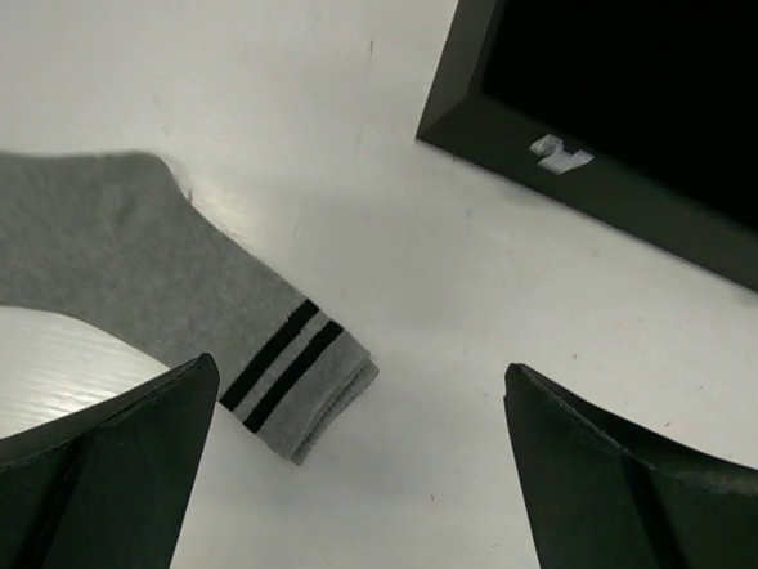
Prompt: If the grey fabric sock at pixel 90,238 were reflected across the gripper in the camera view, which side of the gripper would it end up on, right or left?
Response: right

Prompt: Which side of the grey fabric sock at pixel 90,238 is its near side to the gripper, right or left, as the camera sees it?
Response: right

